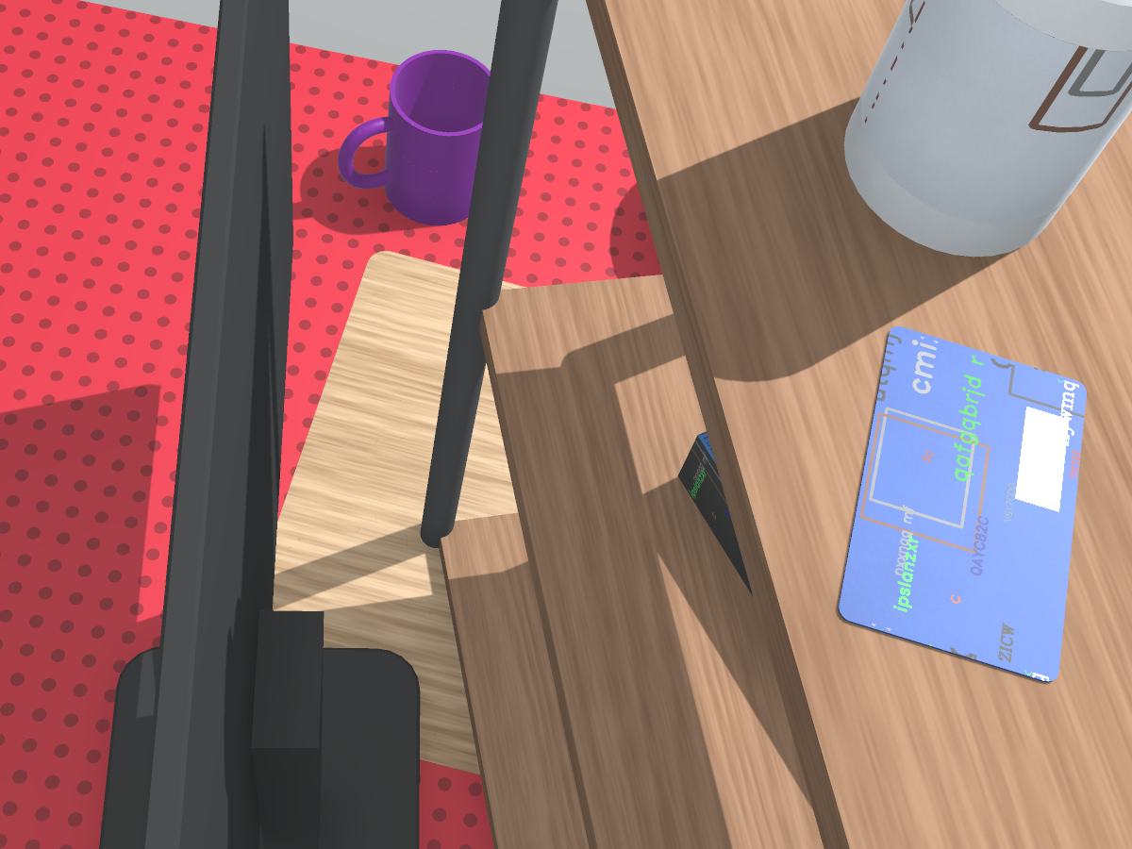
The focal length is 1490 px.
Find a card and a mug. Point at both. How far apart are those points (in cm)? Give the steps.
Card: at (967, 506), depth ≈ 36.8 cm
Mug: at (422, 155), depth ≈ 96.4 cm
Difference across the image ≈ 27.3 cm
Depth difference = 96.4 − 36.8 = 59.6 cm
Total distance = √(difference across the image² + depth difference²) = √(27.3² + 59.6²) = 65.6 cm
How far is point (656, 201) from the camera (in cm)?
40.6
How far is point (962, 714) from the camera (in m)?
0.342
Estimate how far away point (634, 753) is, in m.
0.591
